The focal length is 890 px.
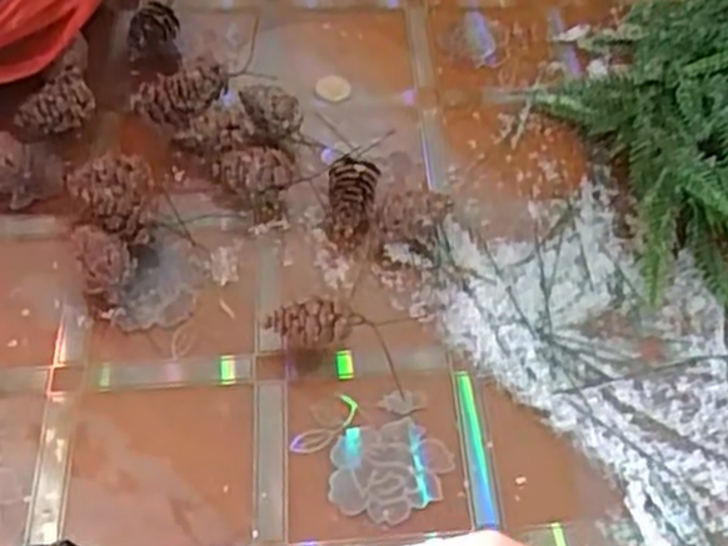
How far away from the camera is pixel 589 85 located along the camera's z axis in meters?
0.488

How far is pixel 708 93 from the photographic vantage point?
440 mm

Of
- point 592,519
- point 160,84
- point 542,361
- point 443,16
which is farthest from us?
point 443,16

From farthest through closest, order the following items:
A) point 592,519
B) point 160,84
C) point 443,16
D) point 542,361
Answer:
point 443,16, point 160,84, point 542,361, point 592,519

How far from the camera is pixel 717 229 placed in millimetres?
421

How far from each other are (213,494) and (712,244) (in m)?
0.254

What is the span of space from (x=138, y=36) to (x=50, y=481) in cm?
23.4

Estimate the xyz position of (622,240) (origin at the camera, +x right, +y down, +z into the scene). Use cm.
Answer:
(12.2, -1.5, 42.8)

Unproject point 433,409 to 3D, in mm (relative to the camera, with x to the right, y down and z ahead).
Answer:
(29, 56, 368)

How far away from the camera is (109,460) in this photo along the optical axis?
33.6cm

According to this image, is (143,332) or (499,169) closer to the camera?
(143,332)

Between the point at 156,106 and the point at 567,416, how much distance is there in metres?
0.234

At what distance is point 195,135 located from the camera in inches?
16.65

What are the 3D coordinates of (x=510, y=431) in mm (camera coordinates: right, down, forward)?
(59, 64, 361)

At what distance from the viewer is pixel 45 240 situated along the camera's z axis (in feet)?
1.294

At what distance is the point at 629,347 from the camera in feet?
1.287

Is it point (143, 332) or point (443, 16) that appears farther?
point (443, 16)

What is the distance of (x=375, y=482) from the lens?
0.346 metres

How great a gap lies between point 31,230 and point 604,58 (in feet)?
1.053

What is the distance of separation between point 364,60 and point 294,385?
20.3 cm

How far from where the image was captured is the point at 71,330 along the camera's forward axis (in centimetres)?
36.8

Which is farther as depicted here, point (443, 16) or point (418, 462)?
point (443, 16)

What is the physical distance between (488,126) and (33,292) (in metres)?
0.240
